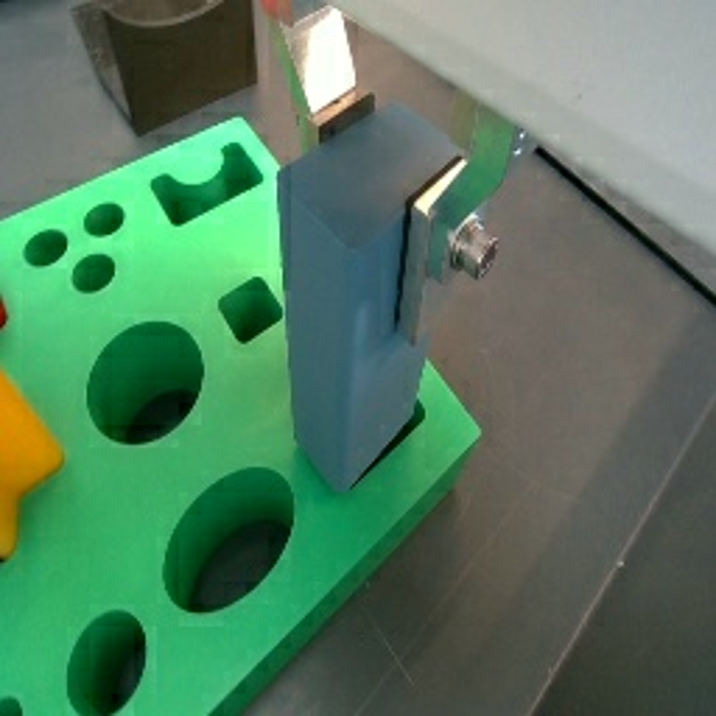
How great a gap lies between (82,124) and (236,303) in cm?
23.9

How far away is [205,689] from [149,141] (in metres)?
0.33

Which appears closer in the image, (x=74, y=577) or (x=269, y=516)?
(x=74, y=577)

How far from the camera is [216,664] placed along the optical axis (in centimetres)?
15.8

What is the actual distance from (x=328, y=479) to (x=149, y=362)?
4.71 inches

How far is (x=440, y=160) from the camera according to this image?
0.13 m

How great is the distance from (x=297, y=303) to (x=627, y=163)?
0.10 m

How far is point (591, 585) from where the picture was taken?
0.759 ft

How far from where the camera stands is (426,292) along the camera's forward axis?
12.4cm

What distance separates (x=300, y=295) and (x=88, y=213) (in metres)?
0.19

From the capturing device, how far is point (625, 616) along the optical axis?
0.21 m

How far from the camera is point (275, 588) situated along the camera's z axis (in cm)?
17.1

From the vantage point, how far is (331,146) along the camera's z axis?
0.13 m

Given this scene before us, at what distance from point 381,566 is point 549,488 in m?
0.11

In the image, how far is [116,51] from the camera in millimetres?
321

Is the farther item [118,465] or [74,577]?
[118,465]

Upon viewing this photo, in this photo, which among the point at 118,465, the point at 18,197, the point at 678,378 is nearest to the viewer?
the point at 118,465

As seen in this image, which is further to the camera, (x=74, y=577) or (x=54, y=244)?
(x=54, y=244)

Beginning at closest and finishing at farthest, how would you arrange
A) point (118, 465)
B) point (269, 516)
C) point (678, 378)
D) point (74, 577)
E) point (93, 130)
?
point (74, 577), point (118, 465), point (269, 516), point (678, 378), point (93, 130)

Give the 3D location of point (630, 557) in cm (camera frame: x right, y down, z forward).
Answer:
(15.3, 8.1, 23.7)

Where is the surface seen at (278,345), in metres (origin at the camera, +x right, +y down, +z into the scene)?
(-0.036, -0.006, 0.222)

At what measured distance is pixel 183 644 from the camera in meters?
0.16

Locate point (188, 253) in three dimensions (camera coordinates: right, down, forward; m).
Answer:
(-0.090, -0.045, 0.244)
